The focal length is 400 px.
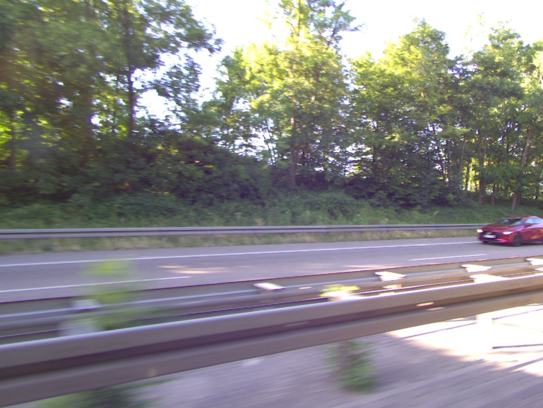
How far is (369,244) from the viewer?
16775 mm

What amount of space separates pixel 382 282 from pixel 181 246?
10.6m

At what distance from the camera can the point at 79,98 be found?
62.8ft

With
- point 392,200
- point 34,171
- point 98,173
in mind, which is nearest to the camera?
point 34,171

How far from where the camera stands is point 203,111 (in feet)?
74.4

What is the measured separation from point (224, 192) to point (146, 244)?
273 inches

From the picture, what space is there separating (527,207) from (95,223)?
34339mm

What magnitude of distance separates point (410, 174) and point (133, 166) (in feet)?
62.1

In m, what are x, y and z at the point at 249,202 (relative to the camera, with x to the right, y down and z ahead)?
(-1.16, -0.08, 21.64)

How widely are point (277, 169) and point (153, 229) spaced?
463 inches

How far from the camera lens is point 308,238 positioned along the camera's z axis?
18757 mm

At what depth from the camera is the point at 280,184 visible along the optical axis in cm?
2490

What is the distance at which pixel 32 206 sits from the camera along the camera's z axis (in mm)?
17490

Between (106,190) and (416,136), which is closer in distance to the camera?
(106,190)

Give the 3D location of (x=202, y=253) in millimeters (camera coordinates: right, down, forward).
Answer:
(-2282, 1588, 13470)

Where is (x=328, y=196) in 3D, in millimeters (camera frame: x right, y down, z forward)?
(3503, -433, 24039)

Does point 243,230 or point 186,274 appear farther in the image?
point 243,230

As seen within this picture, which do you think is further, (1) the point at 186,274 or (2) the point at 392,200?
(2) the point at 392,200

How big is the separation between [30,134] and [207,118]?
26.2 ft

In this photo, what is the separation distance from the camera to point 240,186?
2212 cm

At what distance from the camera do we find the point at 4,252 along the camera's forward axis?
12847mm

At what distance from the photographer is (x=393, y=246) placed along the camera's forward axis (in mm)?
16264

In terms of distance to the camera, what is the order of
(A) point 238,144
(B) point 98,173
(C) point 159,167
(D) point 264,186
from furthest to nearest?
1. (A) point 238,144
2. (D) point 264,186
3. (C) point 159,167
4. (B) point 98,173
